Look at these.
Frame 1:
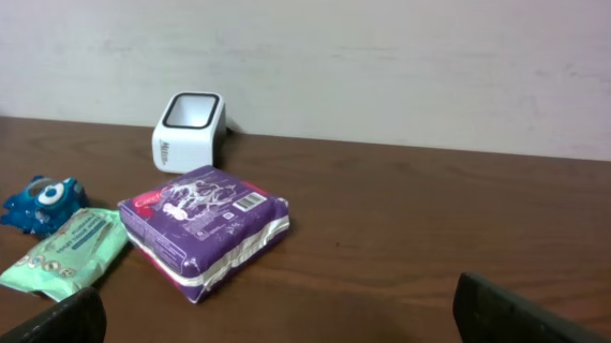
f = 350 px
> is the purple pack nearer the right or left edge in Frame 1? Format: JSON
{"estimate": "left"}
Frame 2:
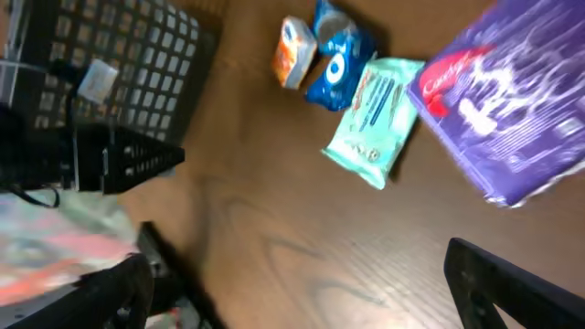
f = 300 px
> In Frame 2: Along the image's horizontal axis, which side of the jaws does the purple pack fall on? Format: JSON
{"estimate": "right"}
